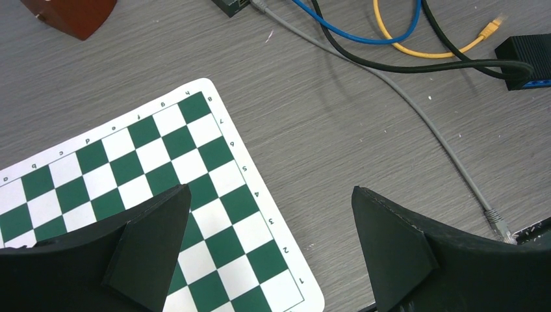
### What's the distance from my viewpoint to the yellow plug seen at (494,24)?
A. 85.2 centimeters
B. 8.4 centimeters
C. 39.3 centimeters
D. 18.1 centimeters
C

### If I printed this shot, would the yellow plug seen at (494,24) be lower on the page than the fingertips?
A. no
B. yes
A

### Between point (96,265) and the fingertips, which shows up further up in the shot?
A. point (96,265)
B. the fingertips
B

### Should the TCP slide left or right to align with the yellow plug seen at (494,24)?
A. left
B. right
B

